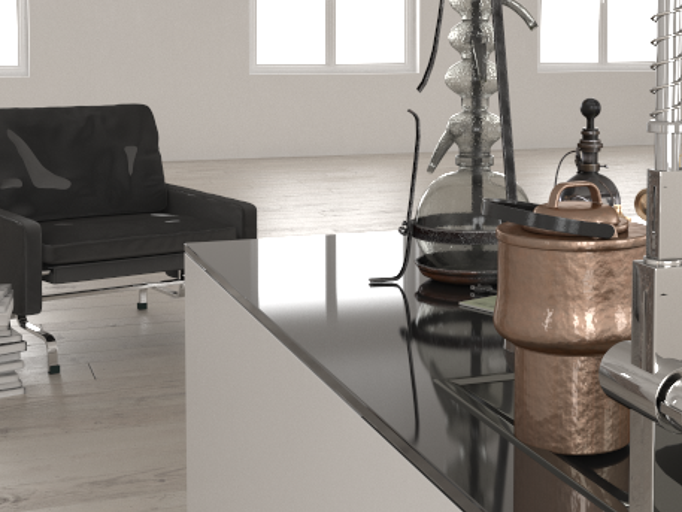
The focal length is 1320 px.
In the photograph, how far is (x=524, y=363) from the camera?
141cm

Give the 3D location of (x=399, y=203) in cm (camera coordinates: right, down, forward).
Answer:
(43, -39, 983)

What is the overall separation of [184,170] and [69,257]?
23.0 feet

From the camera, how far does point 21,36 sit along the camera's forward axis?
12.5 meters

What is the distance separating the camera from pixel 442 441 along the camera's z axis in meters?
1.45

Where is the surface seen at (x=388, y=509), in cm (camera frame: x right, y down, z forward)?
(6, 28, 152)

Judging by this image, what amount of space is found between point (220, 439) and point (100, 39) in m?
10.6

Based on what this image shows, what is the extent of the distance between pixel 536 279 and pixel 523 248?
0.04 m

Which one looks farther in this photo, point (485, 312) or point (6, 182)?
point (6, 182)

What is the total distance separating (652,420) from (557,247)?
35 centimetres

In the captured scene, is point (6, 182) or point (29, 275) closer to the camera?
point (29, 275)

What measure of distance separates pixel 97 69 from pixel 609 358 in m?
12.0

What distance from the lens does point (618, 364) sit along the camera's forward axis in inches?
41.5

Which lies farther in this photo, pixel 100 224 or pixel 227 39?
pixel 227 39

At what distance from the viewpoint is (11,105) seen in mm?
12499

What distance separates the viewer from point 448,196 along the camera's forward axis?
2.24 meters

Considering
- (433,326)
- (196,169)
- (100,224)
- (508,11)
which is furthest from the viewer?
(508,11)

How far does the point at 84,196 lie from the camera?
19.2ft

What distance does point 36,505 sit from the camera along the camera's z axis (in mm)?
3851

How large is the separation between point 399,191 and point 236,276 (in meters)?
8.17

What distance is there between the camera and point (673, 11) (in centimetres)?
97

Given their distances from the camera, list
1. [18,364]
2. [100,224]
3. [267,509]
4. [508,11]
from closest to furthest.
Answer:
1. [267,509]
2. [18,364]
3. [100,224]
4. [508,11]

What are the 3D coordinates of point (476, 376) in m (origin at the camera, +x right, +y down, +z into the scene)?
(0.17, 0.15, 1.68)
